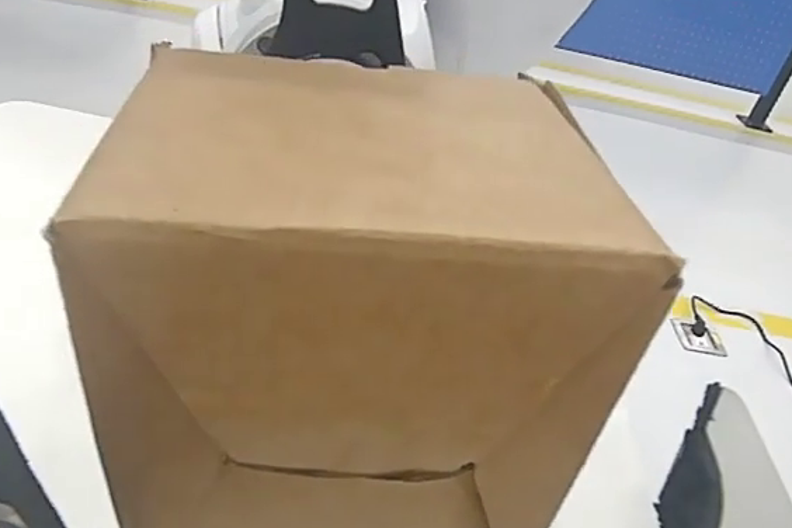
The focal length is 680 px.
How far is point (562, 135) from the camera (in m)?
0.119
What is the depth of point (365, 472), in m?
0.121
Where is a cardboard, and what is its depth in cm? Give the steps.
Pixel: (363, 313)
Endpoints: (68, 317), (635, 365)
Span in the image = sqrt((635 - 68)^2 + (365 - 317)^2) = 569 px
Actual span ≈ 8.6 cm
Depth = focal length * actual span / span in the image = 680 * 8.6 / 569 = 10.3 cm
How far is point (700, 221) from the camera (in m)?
2.238
